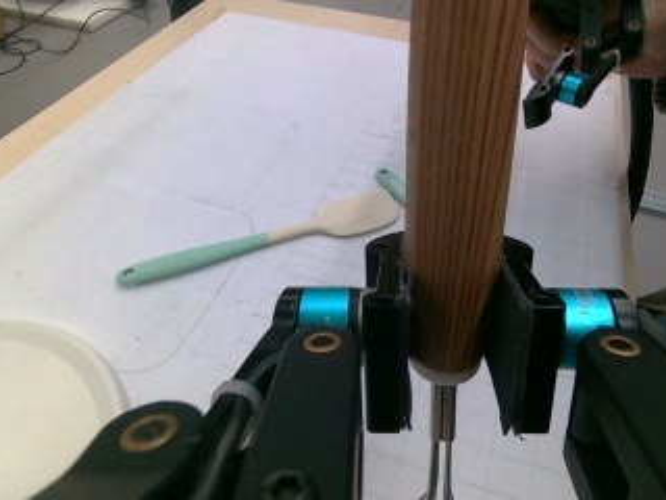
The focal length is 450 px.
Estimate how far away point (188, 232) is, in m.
0.342
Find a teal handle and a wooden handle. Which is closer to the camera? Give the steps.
Teal handle: pixel (173, 265), depth ≈ 31.3 cm
Wooden handle: pixel (467, 32), depth ≈ 7.1 cm
Comparison: 7.1 < 31.3
Closer: wooden handle
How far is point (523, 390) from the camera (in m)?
0.079
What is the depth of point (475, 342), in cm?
9.6
